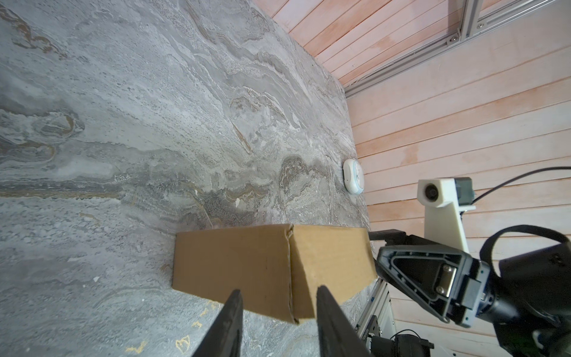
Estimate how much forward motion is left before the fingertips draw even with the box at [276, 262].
1.1 inches

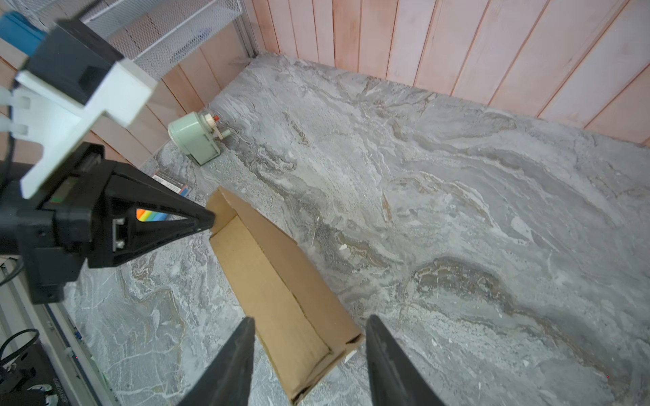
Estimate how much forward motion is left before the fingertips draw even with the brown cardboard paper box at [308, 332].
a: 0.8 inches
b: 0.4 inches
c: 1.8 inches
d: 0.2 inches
c

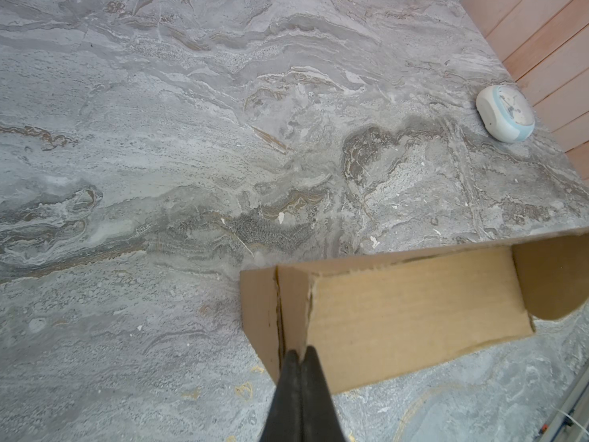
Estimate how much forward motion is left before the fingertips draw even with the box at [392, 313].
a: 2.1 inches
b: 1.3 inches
b

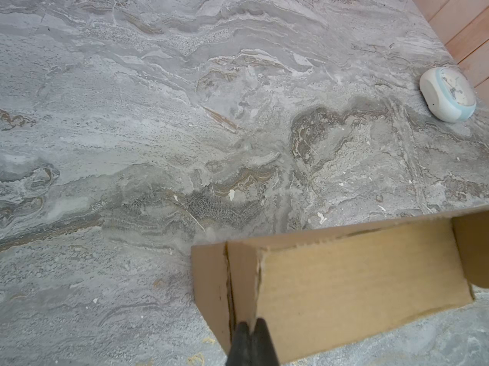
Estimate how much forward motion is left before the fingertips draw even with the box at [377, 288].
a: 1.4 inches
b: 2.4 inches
a

